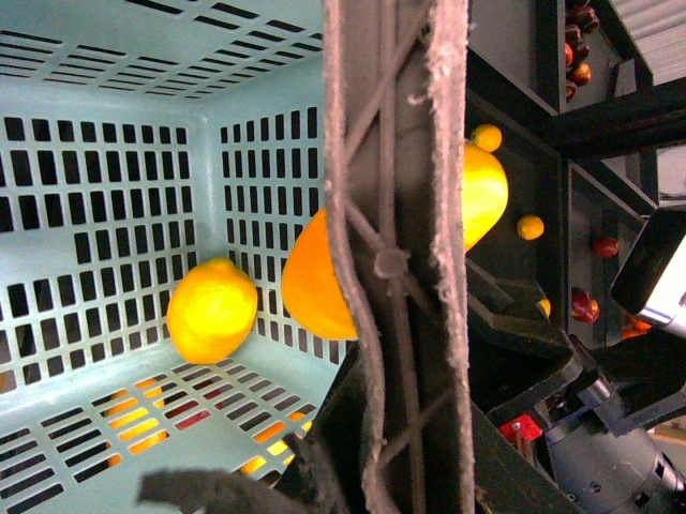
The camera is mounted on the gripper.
check: width of the plump yellow-orange oval fruit seen at (212, 305) < 4 inches? True or false? true
What is the true 3D distance from the basket seen at (161, 129) to the plump yellow-orange oval fruit seen at (212, 305)? roughly 5.2 inches
How far is the plump yellow-orange oval fruit seen at (212, 305) from me, looking through this camera? roughly 11.8 inches
